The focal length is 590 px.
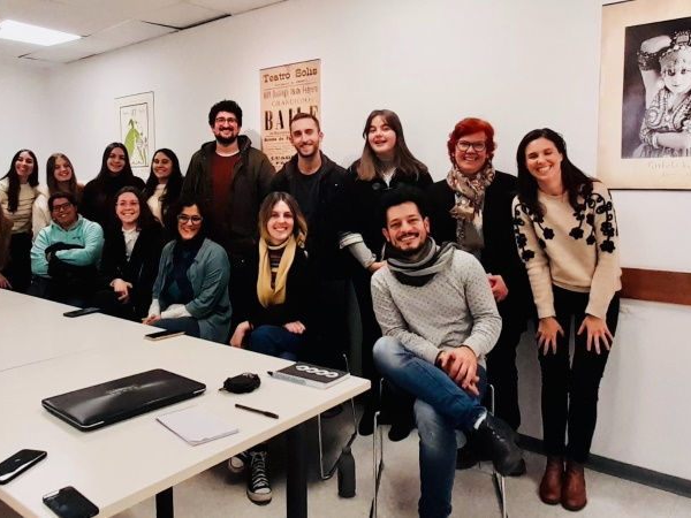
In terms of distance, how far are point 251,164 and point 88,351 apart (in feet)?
5.94

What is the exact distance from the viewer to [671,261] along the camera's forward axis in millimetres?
2473

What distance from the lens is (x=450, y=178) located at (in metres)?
2.76

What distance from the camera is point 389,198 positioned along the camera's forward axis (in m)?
2.25

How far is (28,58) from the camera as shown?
16.7 ft

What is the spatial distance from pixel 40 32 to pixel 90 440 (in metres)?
4.16

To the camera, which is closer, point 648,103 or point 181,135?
point 648,103

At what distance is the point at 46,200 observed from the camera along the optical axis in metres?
4.18

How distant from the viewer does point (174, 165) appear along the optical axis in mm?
3951

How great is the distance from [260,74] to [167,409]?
2.89 metres

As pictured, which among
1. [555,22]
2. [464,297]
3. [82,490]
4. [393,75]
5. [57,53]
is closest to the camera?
[82,490]

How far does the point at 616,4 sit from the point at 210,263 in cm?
215

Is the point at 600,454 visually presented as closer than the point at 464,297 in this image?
No

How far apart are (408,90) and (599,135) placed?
3.35 ft

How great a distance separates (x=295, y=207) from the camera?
2.83 m

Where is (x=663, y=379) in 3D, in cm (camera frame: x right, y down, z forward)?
(133, 50, 251)

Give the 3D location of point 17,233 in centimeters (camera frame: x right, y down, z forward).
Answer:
(-233, -18, 410)

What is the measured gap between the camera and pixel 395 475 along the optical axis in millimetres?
2581

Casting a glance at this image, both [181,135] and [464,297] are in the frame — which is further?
[181,135]

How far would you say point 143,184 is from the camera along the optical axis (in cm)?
422

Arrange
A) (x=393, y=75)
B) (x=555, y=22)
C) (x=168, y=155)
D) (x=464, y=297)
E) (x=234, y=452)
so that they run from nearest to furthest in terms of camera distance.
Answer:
(x=234, y=452)
(x=464, y=297)
(x=555, y=22)
(x=393, y=75)
(x=168, y=155)

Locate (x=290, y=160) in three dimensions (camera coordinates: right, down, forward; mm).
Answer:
(-307, -550, 3275)

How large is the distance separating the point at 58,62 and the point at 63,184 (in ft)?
5.95
